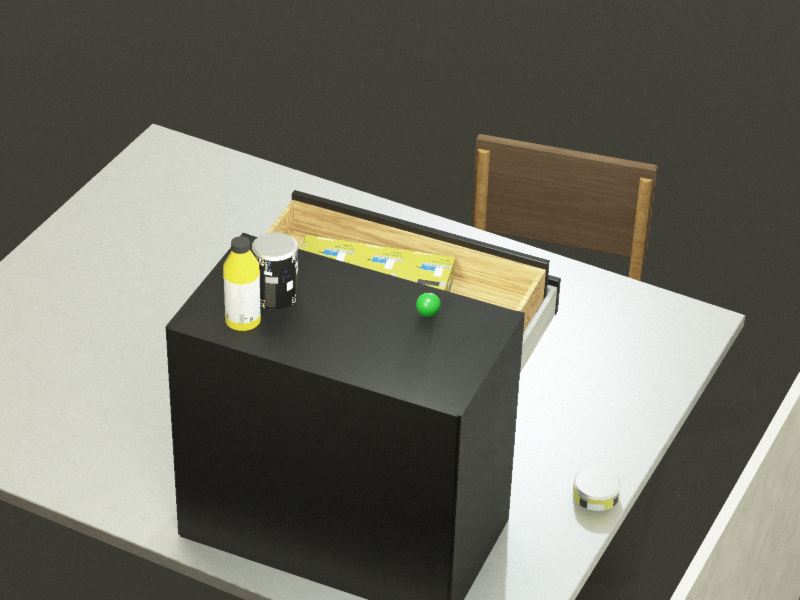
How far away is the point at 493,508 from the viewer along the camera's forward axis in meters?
3.604

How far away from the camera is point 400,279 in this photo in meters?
3.502

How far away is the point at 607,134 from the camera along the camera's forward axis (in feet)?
20.894

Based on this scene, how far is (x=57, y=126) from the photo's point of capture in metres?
6.335

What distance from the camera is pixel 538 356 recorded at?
408.8 centimetres

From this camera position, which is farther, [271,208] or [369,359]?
[271,208]

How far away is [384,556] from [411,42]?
11.448 ft

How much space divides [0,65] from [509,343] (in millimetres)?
3589

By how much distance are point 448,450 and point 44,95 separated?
3492 millimetres

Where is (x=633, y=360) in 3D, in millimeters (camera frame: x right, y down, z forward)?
(454, 118, 4085)

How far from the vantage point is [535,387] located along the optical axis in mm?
4016

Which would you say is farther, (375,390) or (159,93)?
(159,93)

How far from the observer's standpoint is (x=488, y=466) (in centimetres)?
349.0

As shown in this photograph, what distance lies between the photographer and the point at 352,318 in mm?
3419

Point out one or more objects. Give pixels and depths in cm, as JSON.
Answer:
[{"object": "ball", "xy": [428, 305], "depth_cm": 339.9}]

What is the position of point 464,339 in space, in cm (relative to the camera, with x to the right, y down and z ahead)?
(10.4, 6.4, 338.4)

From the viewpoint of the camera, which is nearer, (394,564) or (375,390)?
(375,390)

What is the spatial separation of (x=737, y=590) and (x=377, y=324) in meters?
0.902
